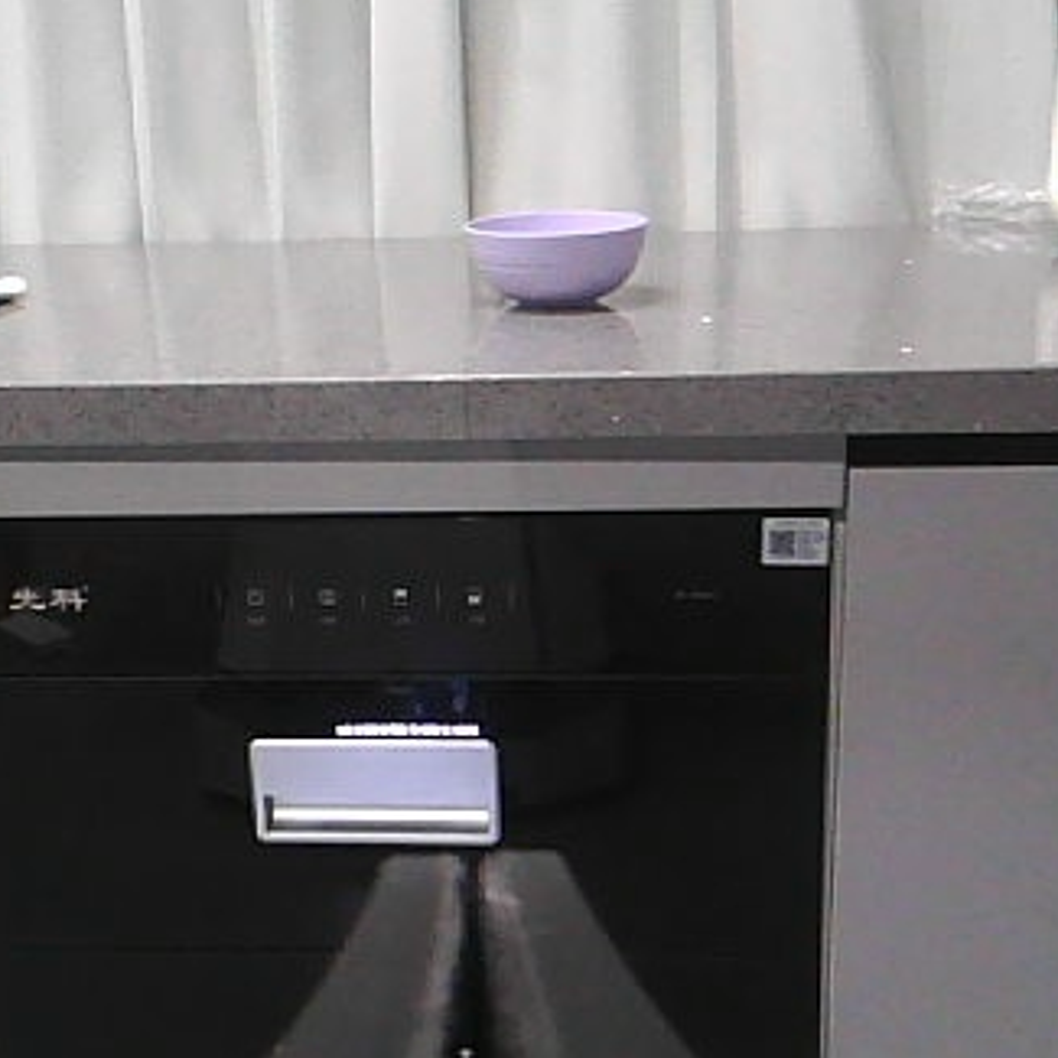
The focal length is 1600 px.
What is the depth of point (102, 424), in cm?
97.6
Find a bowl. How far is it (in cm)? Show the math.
Pixel: (548, 255)
Edge pixels: (473, 258), (636, 258)
Apparent size = 636 − 473 = 163 px
Physical size ≈ 11.4 cm
Distance = focal length × physical size ÷ apparent size = 1600 × 11.4 ÷ 163 = 111.9 cm
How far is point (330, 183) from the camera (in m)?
1.546
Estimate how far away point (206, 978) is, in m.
1.119
